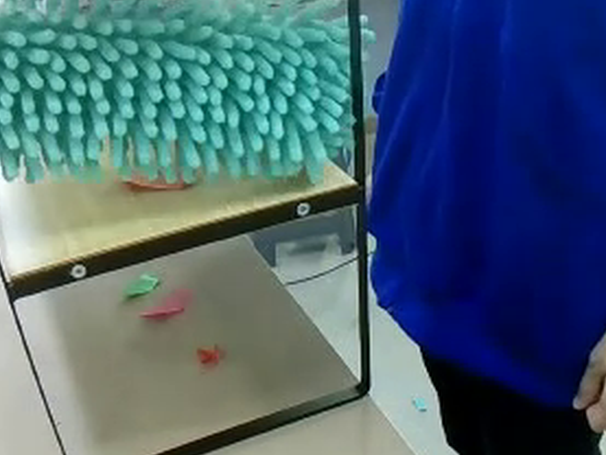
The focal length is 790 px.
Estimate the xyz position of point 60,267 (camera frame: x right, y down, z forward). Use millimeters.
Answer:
(-127, 19, 400)

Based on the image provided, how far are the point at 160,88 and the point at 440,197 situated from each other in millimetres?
314

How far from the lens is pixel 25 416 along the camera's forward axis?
535 mm

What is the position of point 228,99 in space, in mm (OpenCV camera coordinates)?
(-39, -68, 411)

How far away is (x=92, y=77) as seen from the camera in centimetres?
38.4

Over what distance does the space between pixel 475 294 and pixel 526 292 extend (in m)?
0.067

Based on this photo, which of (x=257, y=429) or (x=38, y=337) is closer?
(x=257, y=429)

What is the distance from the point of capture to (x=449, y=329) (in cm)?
70.9

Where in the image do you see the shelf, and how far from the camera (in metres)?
(182, 208), 0.441 metres

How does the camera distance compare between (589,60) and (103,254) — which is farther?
(589,60)

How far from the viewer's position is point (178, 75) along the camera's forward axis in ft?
1.303

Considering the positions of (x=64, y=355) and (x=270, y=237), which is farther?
(x=270, y=237)

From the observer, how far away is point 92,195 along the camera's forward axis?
1.527 ft

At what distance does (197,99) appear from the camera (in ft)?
1.318

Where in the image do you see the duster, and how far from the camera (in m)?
(108,77), 0.386 m

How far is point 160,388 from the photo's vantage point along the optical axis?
1.832 ft

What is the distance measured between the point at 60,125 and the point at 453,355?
0.446 metres

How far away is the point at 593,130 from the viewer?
511 mm

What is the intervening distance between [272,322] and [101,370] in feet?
0.458
